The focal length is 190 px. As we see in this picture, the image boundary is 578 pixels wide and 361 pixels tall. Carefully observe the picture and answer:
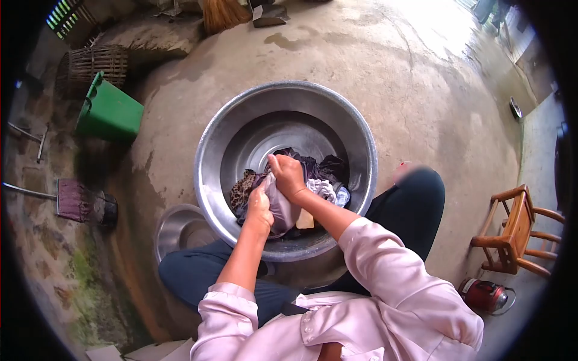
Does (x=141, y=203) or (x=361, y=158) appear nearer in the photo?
(x=361, y=158)

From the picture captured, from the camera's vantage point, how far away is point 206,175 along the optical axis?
2.219 ft

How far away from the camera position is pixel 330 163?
73.0 cm

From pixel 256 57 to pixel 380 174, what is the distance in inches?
38.10

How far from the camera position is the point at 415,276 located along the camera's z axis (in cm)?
18.9

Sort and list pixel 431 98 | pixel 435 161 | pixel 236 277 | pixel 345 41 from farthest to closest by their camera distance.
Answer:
pixel 345 41, pixel 431 98, pixel 435 161, pixel 236 277

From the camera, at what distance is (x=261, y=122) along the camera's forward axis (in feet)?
2.710

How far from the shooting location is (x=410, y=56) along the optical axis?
2.838ft

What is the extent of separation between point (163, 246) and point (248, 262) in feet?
2.196

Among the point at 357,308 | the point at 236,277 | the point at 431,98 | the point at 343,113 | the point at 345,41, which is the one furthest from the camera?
the point at 345,41

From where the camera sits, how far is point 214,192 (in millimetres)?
680

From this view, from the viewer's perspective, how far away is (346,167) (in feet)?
2.318

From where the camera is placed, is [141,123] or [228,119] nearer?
[228,119]

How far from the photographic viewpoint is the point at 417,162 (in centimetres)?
69.9

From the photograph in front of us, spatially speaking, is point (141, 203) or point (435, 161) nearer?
point (435, 161)

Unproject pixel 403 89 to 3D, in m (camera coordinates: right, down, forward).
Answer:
(0.640, -0.442, 0.805)

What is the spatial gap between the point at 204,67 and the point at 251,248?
4.030ft

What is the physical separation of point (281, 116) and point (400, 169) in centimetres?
56.6

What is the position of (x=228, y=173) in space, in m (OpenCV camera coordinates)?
(-0.262, 0.017, 0.791)

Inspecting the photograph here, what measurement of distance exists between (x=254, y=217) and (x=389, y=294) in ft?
0.983

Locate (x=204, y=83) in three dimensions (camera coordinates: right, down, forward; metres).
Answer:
(-0.538, -0.561, 1.021)

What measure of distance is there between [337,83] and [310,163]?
0.483 meters

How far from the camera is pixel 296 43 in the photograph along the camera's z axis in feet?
3.268
